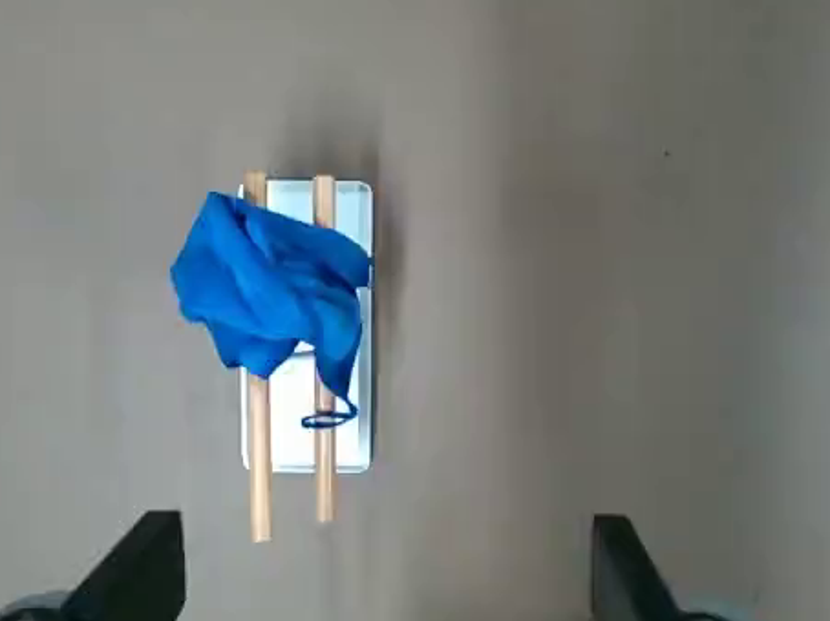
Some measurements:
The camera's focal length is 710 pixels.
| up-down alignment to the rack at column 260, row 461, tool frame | 100 millimetres down. |
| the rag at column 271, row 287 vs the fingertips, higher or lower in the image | Higher. |
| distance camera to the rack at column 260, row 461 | 476 millimetres. |
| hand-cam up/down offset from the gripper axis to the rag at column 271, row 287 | 24 millimetres up. |
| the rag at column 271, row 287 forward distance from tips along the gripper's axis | 251 millimetres. |
